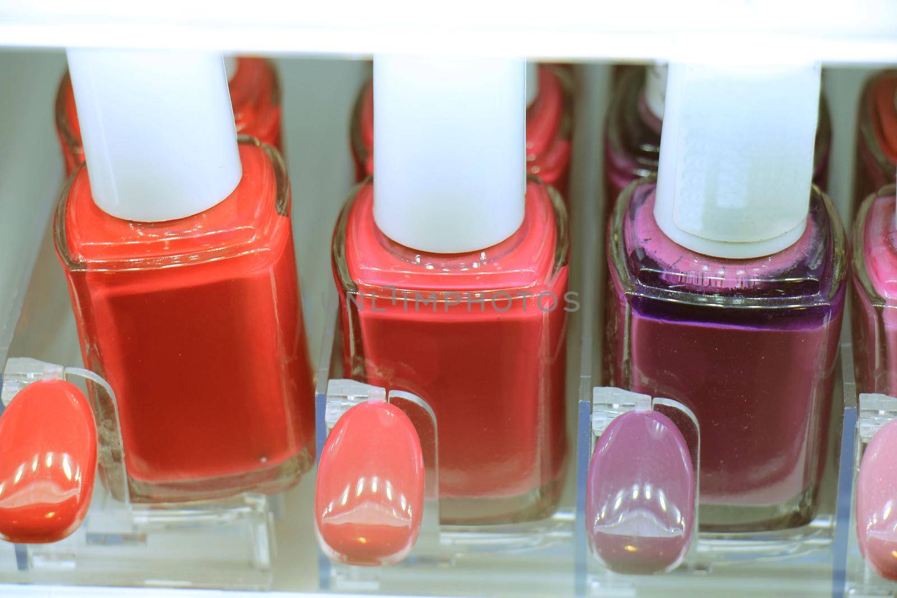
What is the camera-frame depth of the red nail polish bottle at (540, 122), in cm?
38.6
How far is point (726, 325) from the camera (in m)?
0.346
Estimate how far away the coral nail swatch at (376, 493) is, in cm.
33.7
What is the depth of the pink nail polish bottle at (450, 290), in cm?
35.0
